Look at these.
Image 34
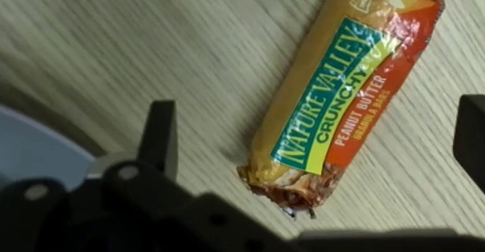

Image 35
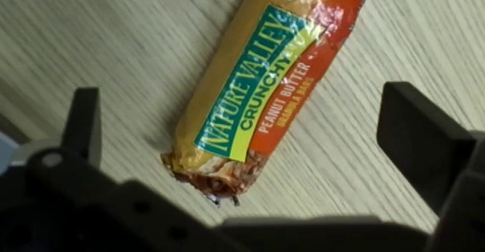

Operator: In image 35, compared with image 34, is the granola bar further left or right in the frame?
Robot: Left.
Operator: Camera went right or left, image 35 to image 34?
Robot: Left.
